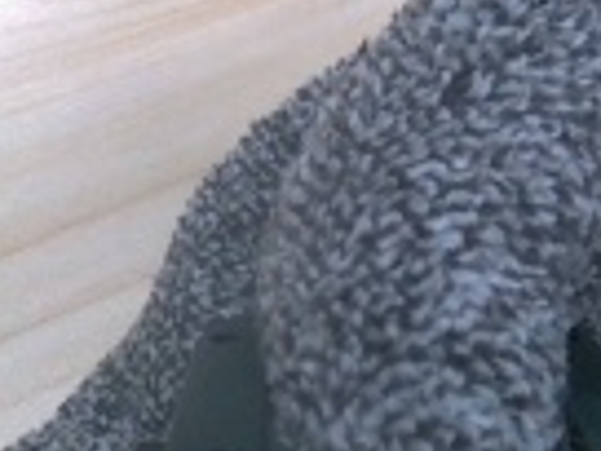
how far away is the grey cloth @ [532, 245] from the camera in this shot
2.8 in
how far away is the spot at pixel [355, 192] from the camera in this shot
3.0 in
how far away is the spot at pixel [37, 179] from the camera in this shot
6.5 in
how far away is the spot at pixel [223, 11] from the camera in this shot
7.8 in
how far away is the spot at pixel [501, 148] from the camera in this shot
2.9 in
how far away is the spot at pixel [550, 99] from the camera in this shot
3.0 in
